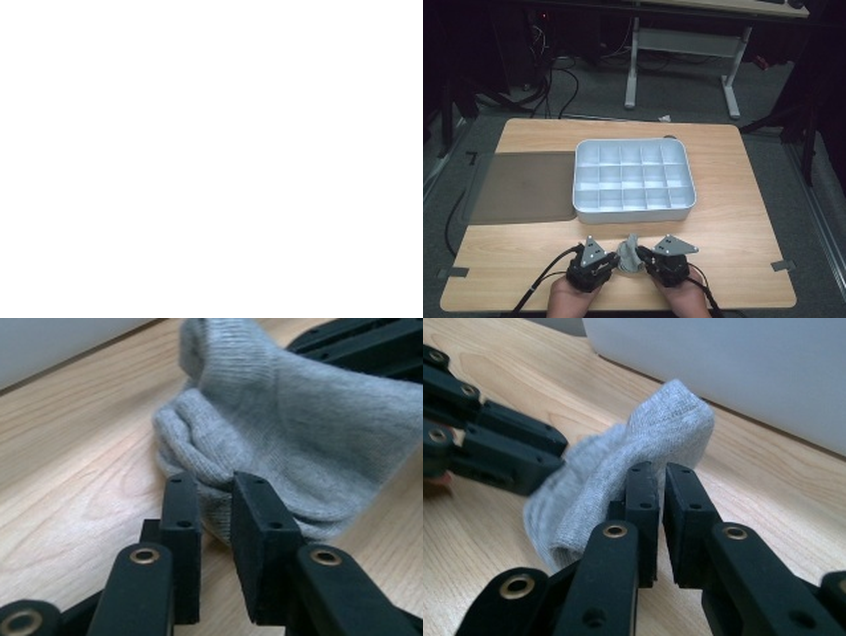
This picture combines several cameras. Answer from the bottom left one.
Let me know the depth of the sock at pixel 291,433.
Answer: 108 mm
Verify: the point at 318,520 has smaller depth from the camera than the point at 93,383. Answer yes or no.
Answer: yes
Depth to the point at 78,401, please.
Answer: 145 mm
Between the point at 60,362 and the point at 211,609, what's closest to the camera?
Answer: the point at 211,609
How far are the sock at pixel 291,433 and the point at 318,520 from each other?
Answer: 27 mm
